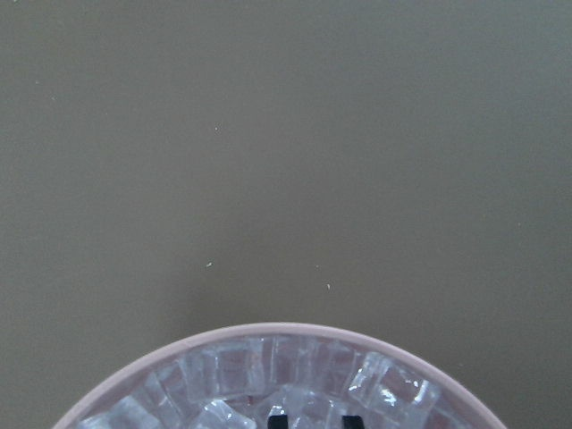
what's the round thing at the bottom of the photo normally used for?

holding things

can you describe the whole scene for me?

a round container with a pale pinkish rim sits at the bottom edge, filled with clear, chunky pieces that look like ice. the rest of the view is a plain, dull grey-brown surface with a few tiny specks on it. two small dark tips poke in at the bottom edge, probably part of the gripper.

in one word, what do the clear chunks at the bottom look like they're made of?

ice

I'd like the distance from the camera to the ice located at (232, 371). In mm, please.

180 mm

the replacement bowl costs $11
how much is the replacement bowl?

$11

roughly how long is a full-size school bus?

a full-size school bus is roughly 12 metres long, or about 40 feet.

